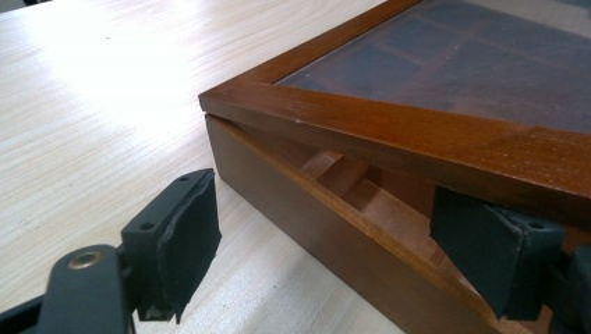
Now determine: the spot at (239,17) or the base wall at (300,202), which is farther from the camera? spot at (239,17)
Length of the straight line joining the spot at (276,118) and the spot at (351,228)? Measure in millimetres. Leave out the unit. 53
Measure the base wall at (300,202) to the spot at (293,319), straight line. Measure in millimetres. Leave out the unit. 56
